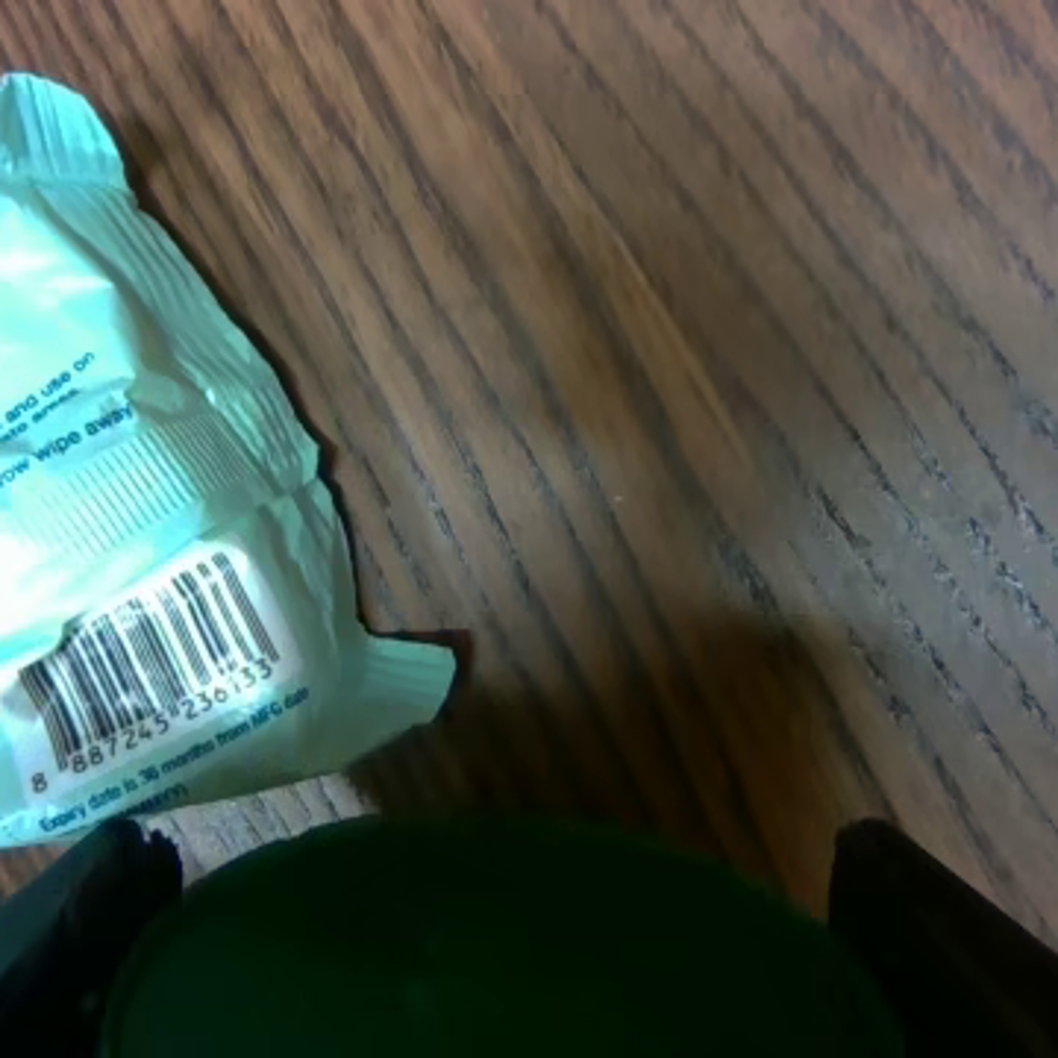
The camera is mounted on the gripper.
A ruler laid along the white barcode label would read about 29 mm.
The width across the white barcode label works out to 15 mm.
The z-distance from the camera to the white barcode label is 95 mm.
